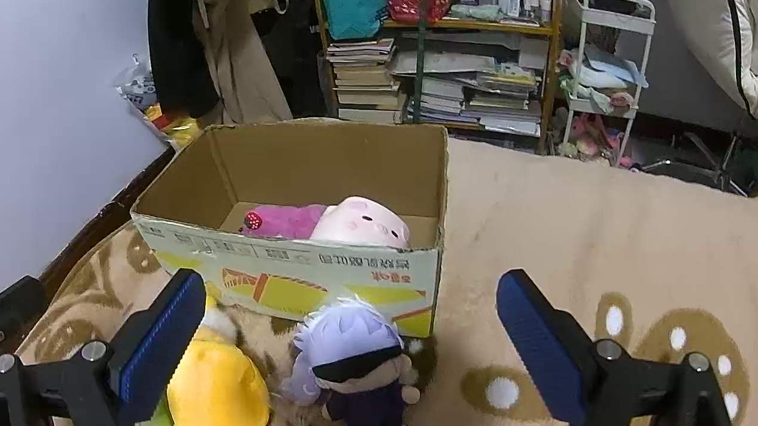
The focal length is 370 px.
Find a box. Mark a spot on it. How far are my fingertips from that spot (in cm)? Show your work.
Where the fingertips would meet: pixel (354, 270), depth ≈ 12.9 cm
Box: pixel (368, 154), depth ≈ 34.3 cm
Forward = object depth - fingertip depth = 34.3 - 12.9 = 21.4 cm
Right of the fingertips ≈ 1.4 cm
Down from the fingertips ≈ -5.0 cm
Straight-line distance = sqrt(forward^2 + right^2 + down^2) = sqrt(21.4^2 + 1.4^2 + (-5.0)^2) = 22.0 cm
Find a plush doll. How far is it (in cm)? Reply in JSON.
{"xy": [351, 356], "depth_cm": 21.7}
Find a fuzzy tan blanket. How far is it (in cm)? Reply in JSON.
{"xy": [576, 232], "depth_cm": 32.9}
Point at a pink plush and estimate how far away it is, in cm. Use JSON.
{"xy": [285, 221], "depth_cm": 33.4}
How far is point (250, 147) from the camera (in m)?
0.370
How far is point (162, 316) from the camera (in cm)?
8.0
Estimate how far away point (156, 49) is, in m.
0.909
